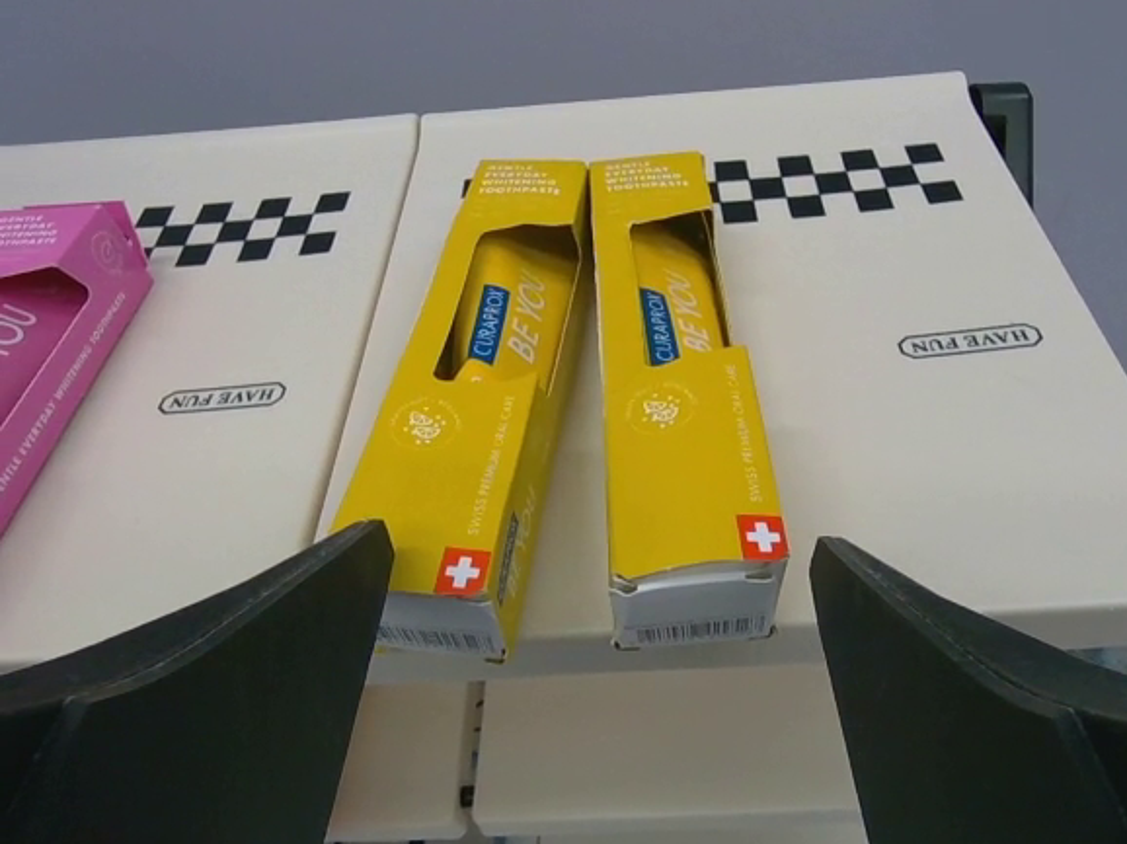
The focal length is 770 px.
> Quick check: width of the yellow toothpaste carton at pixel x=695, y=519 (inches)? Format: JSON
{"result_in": 1.4}
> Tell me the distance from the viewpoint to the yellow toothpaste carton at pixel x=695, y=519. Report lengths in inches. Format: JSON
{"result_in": 6.0}
